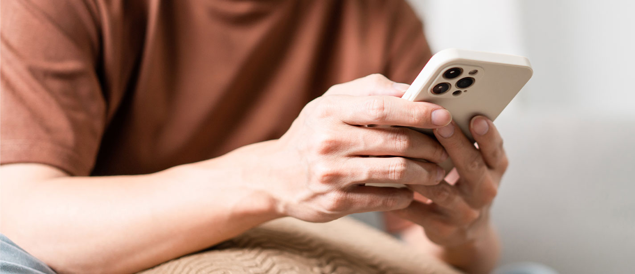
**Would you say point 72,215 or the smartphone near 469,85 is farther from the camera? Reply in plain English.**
Of point 72,215 and the smartphone near 469,85, the one sitting further away is point 72,215.

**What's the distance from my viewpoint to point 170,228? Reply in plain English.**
In this image, the depth of point 170,228 is roughly 0.493 metres.

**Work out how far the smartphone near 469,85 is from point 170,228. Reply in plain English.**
The Euclidean distance from the smartphone near 469,85 to point 170,228 measures 0.308 metres.

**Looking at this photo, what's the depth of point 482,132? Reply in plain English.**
From the viewpoint of this photo, point 482,132 is 0.463 metres away.

